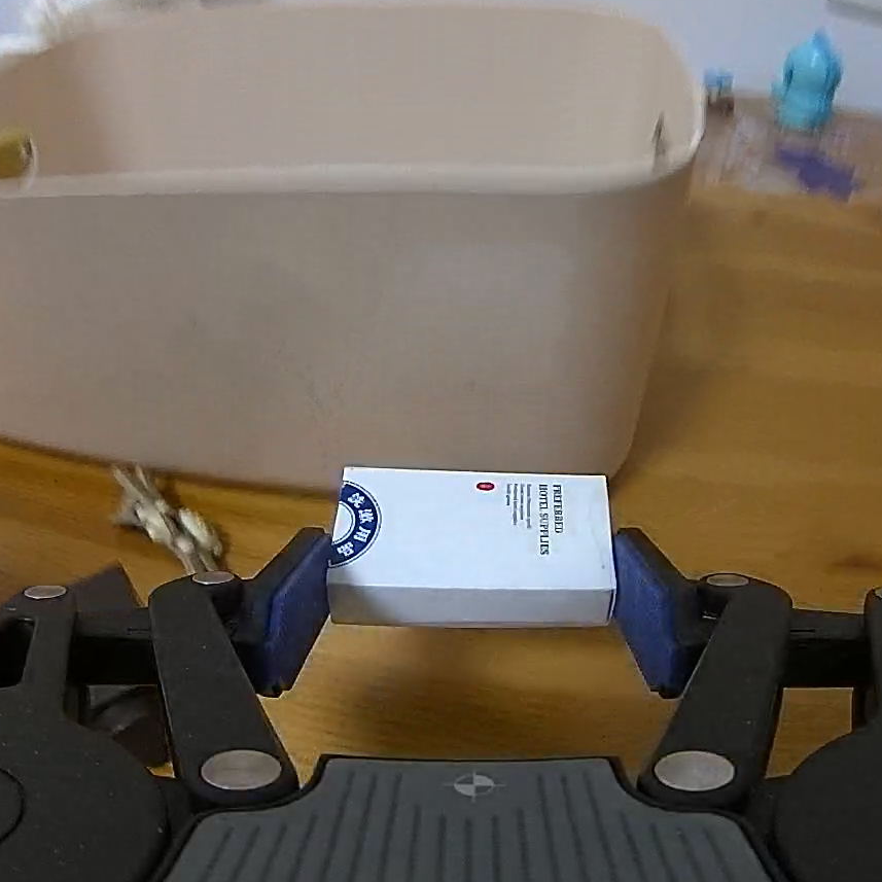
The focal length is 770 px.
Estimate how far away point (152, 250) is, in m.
0.175
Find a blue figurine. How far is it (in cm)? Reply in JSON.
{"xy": [812, 76], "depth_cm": 50.3}
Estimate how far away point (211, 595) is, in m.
0.094
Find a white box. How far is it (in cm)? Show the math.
Pixel: (428, 545)
Edges: (331, 545), (611, 554)
Size in pixels = √((611 − 331)² + (554 − 545)²) = 280 px
True size ≈ 4.9 cm
Distance = focal length × true size ÷ size in pixels = 770 × 4.9 ÷ 280 = 13.5 cm
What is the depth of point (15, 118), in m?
0.312
